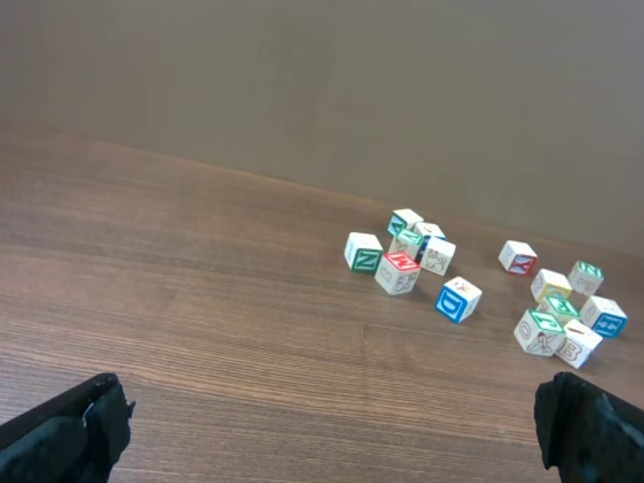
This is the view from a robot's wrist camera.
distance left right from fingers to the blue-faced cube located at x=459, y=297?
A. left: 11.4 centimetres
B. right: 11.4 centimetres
B. right: 11.4 centimetres

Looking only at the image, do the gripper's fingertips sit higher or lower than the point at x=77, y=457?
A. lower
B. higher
B. higher

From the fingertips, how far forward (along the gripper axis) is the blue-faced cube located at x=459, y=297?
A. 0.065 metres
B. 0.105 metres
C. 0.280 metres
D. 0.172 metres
C. 0.280 metres

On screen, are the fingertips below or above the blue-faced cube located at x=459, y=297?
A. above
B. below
B. below

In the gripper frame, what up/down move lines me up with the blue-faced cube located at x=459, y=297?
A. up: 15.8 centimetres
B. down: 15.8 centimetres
B. down: 15.8 centimetres

